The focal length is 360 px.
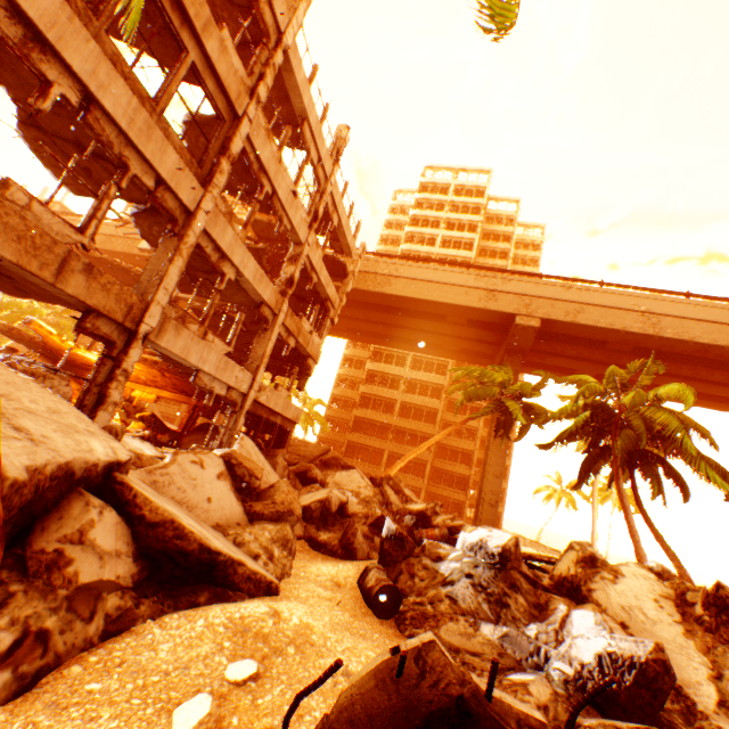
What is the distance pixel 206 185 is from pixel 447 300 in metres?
21.5

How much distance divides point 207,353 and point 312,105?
30.4ft

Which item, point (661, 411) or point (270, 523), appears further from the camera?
point (661, 411)

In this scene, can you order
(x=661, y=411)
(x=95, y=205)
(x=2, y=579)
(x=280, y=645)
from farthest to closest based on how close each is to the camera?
(x=661, y=411), (x=95, y=205), (x=280, y=645), (x=2, y=579)

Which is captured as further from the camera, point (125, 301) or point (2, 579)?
point (125, 301)

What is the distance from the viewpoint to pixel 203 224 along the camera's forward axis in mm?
8602

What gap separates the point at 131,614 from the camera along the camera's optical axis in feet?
11.2

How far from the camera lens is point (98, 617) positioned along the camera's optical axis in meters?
3.16

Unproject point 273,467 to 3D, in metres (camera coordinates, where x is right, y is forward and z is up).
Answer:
(-2.85, 11.48, -3.25)

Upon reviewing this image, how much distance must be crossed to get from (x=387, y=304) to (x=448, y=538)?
75.7 ft

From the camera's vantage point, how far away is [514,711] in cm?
203

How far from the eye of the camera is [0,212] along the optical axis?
5.04 meters

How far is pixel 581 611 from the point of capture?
5852mm

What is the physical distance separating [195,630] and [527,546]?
41503mm

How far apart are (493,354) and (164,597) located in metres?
35.1

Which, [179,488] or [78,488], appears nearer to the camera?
[78,488]

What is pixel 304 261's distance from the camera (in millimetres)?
14422

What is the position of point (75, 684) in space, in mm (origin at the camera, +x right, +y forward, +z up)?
(-2101, 2652, -2325)

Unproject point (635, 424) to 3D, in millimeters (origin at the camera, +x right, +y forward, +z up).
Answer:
(13243, 17844, -2927)

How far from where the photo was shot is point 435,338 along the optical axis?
34344 mm

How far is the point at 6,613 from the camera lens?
8.85 ft

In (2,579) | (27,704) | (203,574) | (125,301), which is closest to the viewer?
(27,704)

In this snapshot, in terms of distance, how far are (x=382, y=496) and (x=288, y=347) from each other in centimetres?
669
